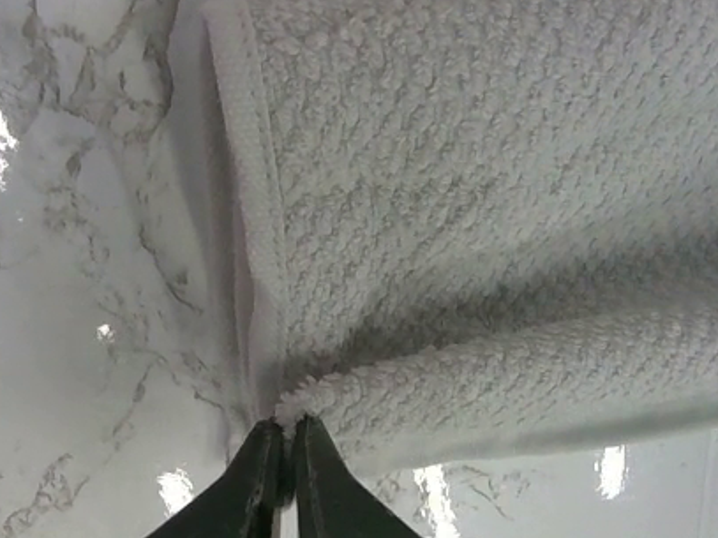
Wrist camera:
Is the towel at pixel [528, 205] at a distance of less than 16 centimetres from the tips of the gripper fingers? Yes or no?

yes

